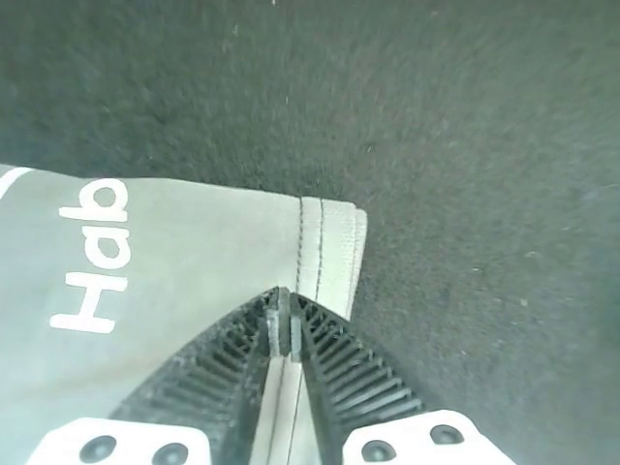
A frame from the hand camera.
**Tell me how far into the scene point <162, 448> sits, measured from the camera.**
7.3 cm

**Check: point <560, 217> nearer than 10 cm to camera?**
Nope

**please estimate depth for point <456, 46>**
16.1 cm

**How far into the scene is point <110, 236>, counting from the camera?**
15.9 cm

